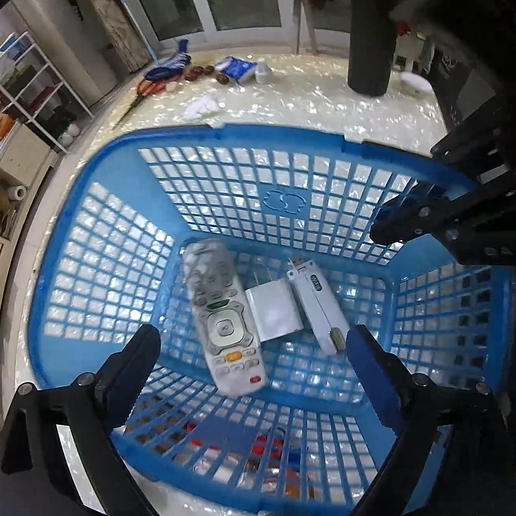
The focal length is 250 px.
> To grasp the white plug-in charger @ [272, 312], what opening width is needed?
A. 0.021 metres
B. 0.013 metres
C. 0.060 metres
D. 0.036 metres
D. 0.036 metres
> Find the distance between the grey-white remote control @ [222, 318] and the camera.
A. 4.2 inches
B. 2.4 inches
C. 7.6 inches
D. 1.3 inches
C. 7.6 inches
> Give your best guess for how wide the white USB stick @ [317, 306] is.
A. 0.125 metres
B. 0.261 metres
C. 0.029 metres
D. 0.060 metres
C. 0.029 metres
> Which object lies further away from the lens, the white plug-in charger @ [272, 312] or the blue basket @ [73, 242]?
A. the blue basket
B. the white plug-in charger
B. the white plug-in charger
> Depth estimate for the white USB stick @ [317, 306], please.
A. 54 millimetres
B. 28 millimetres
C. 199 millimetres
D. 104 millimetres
C. 199 millimetres
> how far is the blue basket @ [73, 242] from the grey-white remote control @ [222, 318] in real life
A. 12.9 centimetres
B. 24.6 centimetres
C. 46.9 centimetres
A. 12.9 centimetres
